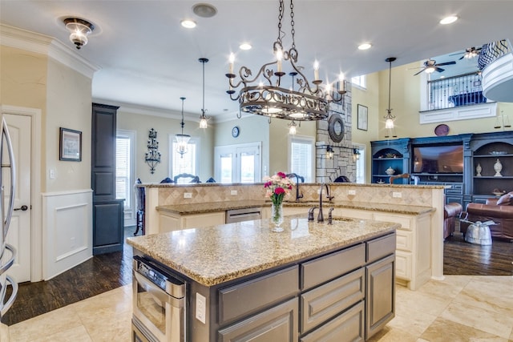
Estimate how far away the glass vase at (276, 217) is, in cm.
219.9
